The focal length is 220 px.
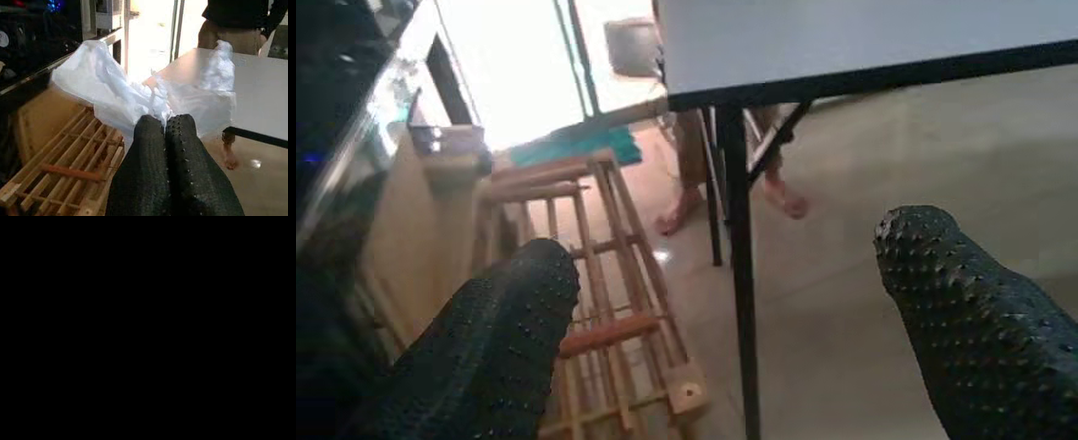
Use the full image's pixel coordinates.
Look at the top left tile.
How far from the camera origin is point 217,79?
126 mm

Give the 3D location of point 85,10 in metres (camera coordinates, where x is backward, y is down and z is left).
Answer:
(-0.911, -0.408, 0.243)

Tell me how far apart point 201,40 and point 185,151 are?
109.4 cm

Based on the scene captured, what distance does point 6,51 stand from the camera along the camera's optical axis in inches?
27.69

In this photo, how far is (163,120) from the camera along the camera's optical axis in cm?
10.6

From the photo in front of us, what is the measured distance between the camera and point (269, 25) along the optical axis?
37.51 inches

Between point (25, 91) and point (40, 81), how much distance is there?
0.224 ft

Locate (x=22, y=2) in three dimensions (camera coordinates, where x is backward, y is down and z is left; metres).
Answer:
(-0.974, -0.470, 0.538)

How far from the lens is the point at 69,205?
0.49 m

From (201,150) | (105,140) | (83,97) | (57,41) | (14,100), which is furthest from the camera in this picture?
(57,41)

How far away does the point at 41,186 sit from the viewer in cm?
53.3

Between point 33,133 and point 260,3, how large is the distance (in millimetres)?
1024

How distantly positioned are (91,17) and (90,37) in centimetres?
8.7

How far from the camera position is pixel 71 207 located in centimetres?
48.6

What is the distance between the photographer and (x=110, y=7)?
1.24 m

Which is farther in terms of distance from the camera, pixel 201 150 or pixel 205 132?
pixel 205 132

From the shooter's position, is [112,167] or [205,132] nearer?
[205,132]
